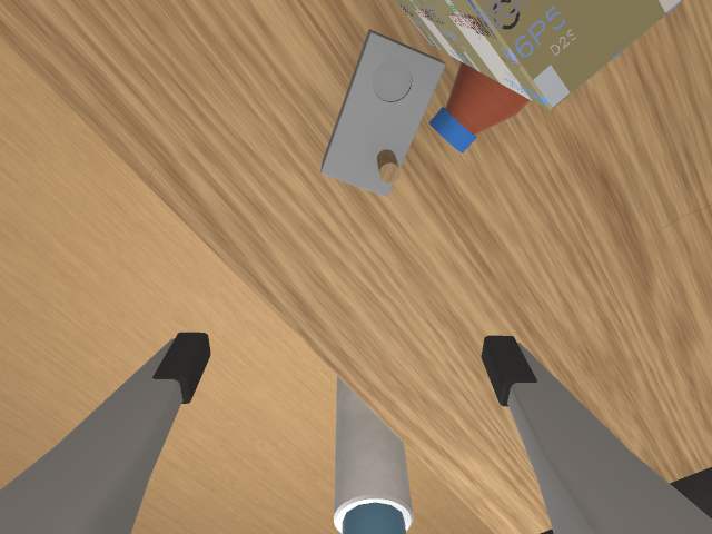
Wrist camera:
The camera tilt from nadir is 30 deg.
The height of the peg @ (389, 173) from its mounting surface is 2.9cm.
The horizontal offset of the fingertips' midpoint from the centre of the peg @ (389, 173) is 3.4cm.
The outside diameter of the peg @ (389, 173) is 1.3cm.
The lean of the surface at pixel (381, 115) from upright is 90 deg.
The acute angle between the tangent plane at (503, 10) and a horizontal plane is 0 deg.
